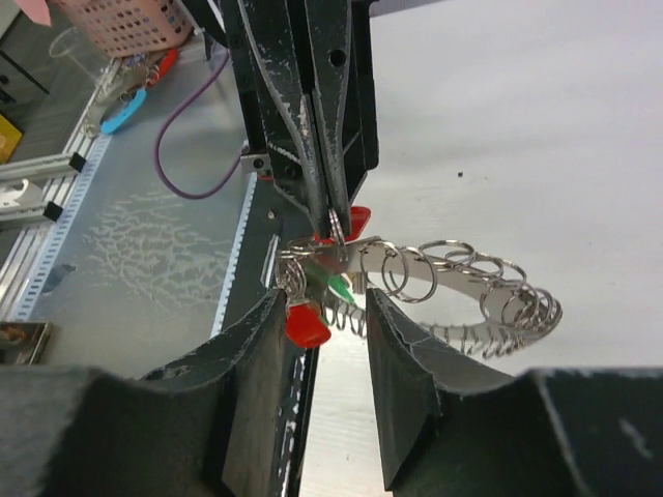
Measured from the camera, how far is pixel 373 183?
1.679 feet

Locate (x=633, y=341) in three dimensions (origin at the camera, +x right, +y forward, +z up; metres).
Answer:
(0.260, 0.345, -0.079)

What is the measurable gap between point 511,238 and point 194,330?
380mm

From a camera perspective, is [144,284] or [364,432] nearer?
[364,432]

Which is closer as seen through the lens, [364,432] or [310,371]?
[364,432]

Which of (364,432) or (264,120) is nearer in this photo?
(264,120)

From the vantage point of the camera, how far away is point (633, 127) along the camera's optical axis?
432mm

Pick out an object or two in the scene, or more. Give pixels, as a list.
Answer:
- silvery keyring (471,282)

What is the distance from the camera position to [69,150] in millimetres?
776

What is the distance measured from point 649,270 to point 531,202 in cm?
12.2

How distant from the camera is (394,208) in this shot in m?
0.484

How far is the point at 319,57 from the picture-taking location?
178mm

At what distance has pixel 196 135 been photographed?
0.675 metres

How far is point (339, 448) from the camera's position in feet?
1.257

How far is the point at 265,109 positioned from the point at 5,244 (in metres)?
0.752

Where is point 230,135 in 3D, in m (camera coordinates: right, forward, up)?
(-0.162, 0.646, 0.184)

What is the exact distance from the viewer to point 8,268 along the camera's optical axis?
675 mm

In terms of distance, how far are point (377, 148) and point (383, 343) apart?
0.515 feet
